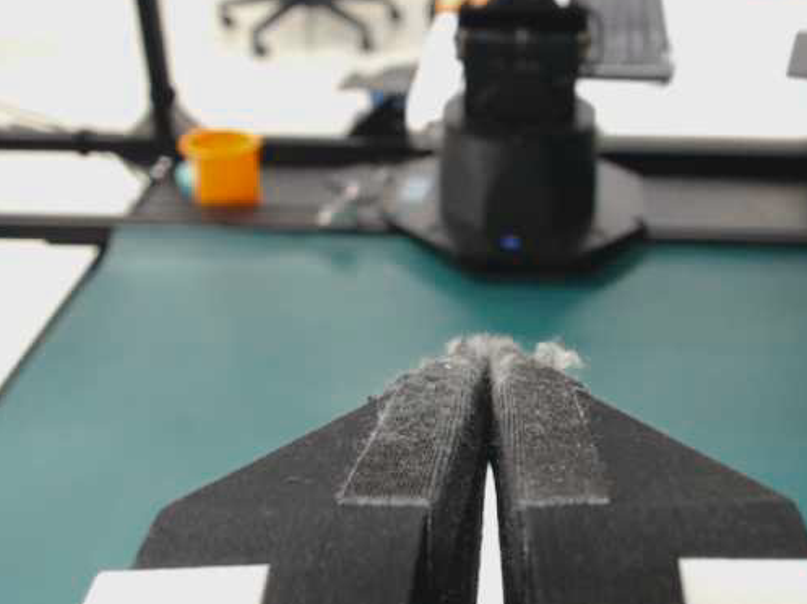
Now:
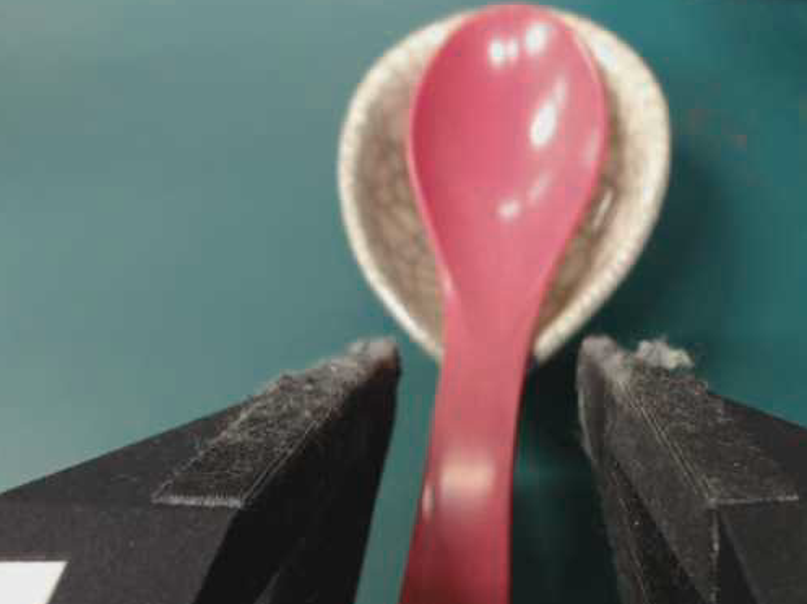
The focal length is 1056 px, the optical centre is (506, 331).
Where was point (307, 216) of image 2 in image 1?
out of view
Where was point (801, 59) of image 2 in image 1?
out of view
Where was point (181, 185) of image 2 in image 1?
out of view
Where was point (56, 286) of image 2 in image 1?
out of view
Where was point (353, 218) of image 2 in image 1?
out of view
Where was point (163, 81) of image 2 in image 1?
out of view
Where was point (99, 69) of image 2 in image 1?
out of view
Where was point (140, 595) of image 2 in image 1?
on the gripper
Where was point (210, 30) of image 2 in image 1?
out of view
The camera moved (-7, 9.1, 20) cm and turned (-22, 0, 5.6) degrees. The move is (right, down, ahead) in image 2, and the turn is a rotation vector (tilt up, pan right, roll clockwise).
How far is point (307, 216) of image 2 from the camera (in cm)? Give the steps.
Match in image 1: out of view, so can't triangulate
Depth by eye ≈ 22.4 cm
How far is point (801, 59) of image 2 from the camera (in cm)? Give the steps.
Match in image 1: out of view, so can't triangulate
Depth by eye ≈ 25.5 cm
